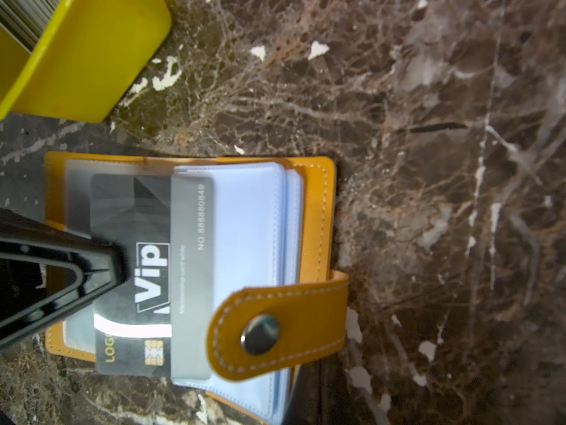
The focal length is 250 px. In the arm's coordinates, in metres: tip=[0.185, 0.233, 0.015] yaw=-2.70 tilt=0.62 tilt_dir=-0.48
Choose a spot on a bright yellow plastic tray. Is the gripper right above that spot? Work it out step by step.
Bright yellow plastic tray: at (83, 75)
Going straight down, the gripper lands at: (321, 354)
Error right in the image ≈ -0.108 m
Error up in the image ≈ 0.116 m
Image right, in the arm's axes = (cos(yaw), sin(yaw)) = (cos(-2.70), sin(-2.70)) = (-0.904, -0.427)
Image up, in the arm's axes = (-sin(yaw), cos(yaw)) = (0.427, -0.904)
Move = error right · image right + error up · image up = -0.108 · (-0.904, -0.427) + 0.116 · (0.427, -0.904) = (0.147, -0.059) m
Target = tip + move = (0.185, 0.233) + (0.147, -0.059) = (0.332, 0.174) m
Length of the move = √(0.147² + (-0.059)²) = 0.158 m
Lined up (within 0.02 m)? 0.158 ≥ 0.02, so no
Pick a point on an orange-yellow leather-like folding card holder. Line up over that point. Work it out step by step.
Orange-yellow leather-like folding card holder: at (316, 204)
Going straight down, the gripper lands at: (321, 354)
Error right in the image ≈ 0.002 m
Error up in the image ≈ 0.056 m
Image right, in the arm's axes = (cos(yaw), sin(yaw)) = (cos(-2.70), sin(-2.70)) = (-0.904, -0.427)
Image up, in the arm's axes = (-sin(yaw), cos(yaw)) = (0.427, -0.904)
Move = error right · image right + error up · image up = 0.002 · (-0.904, -0.427) + 0.056 · (0.427, -0.904) = (0.022, -0.051) m
Target = tip + move = (0.185, 0.233) + (0.022, -0.051) = (0.207, 0.182) m
Length of the move = √(0.022² + (-0.051)²) = 0.056 m
Lined up to begin with (within 0.02 m)? 0.056 ≥ 0.02, so no
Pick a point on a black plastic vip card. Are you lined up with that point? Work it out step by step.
Black plastic vip card: at (151, 265)
Going straight down, the gripper lands at: (321, 354)
Error right in the image ≈ -0.070 m
Error up in the image ≈ 0.033 m
Image right, in the arm's axes = (cos(yaw), sin(yaw)) = (cos(-2.70), sin(-2.70)) = (-0.904, -0.427)
Image up, in the arm's axes = (-sin(yaw), cos(yaw)) = (0.427, -0.904)
Move = error right · image right + error up · image up = -0.070 · (-0.904, -0.427) + 0.033 · (0.427, -0.904) = (0.077, 0.000) m
Target = tip + move = (0.185, 0.233) + (0.077, 0.000) = (0.262, 0.233) m
Length of the move = √(0.077² + 0.000²) = 0.077 m
Lined up (within 0.02 m)? 0.077 ≥ 0.02, so no
